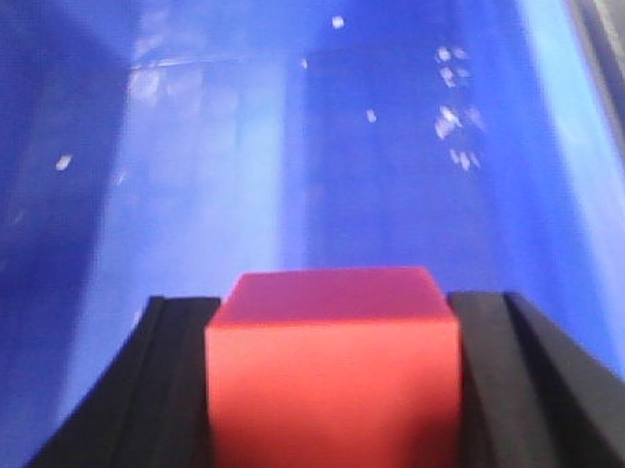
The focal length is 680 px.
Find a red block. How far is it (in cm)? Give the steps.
Location: (334, 365)
Edges: (209, 388), (459, 388)
Span in pixels = 459 - 209 = 250 px
Real span ≈ 3.4 cm
Distance = focal length · real span / span in pixels = 680 · 3.4 / 250 = 9.2 cm
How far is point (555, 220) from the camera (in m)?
0.26
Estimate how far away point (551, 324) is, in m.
0.10
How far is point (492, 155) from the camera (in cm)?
40.8
